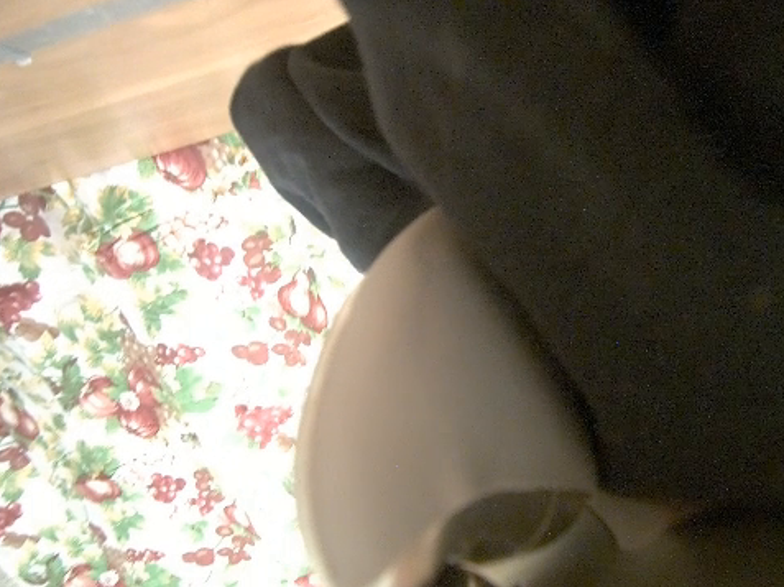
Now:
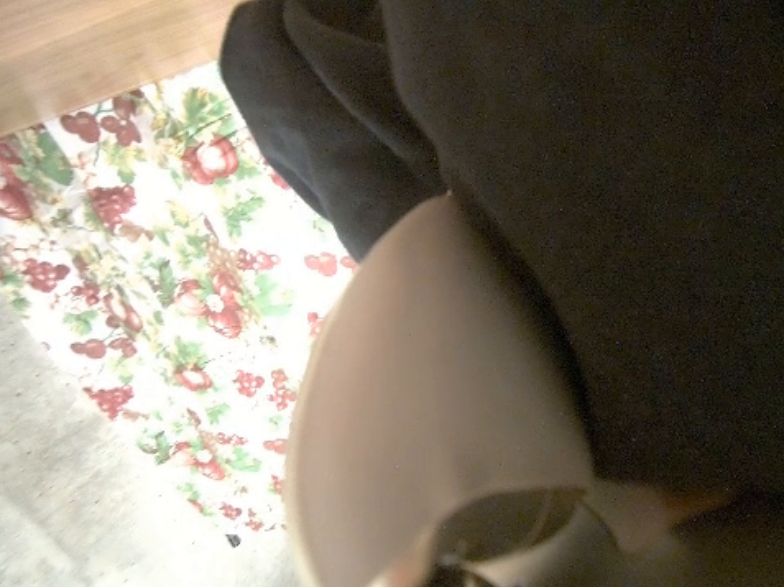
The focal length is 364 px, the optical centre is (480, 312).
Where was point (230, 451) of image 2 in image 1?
[142, 569]
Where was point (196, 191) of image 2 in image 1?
[110, 286]
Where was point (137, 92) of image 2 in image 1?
[48, 189]
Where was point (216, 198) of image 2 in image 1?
[133, 292]
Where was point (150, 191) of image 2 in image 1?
[58, 286]
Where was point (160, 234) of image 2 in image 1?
[67, 330]
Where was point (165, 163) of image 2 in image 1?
[76, 258]
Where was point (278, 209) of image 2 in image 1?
[203, 300]
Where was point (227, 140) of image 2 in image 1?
[147, 235]
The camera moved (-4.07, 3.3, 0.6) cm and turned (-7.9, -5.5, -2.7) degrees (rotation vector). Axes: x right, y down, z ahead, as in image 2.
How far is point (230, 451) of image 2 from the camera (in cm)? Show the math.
Same point in image 1: (142, 569)
Lens distortion: small, but non-square pixels can throw off triangulation
Depth ~ 75.6 cm
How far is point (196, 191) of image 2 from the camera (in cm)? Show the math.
Same point in image 1: (110, 286)
Lens distortion: small, but non-square pixels can throw off triangulation
Depth ~ 53.8 cm
